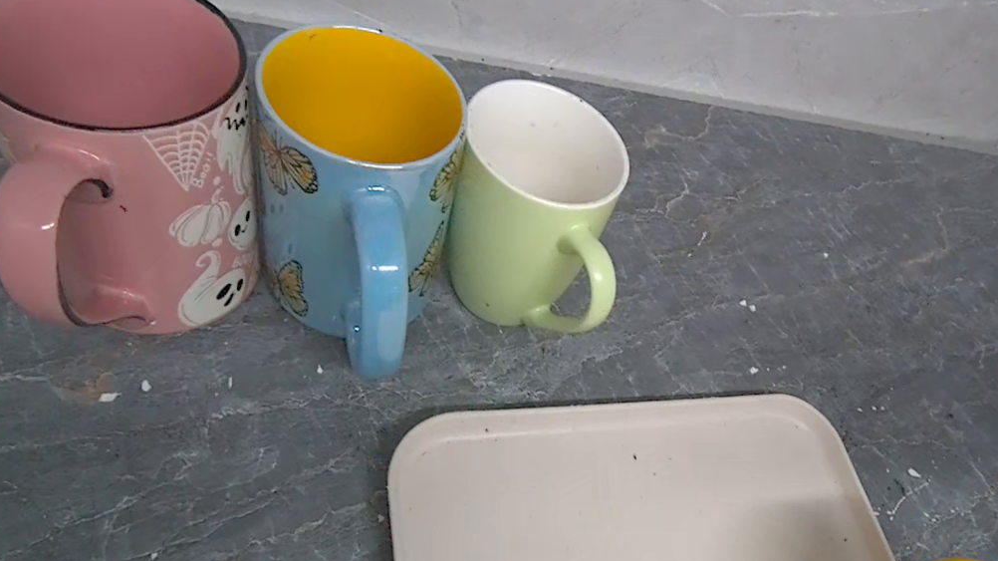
Suppose the frame were flipped horizontally; would the blue butterfly mug near (363, 106) then be rightward of the pale green mug near (548, 163)?
Yes
Does moving the blue butterfly mug near (363, 106) rightward, as the camera sees it, eat into the gap between it and the pale green mug near (548, 163)?
Yes
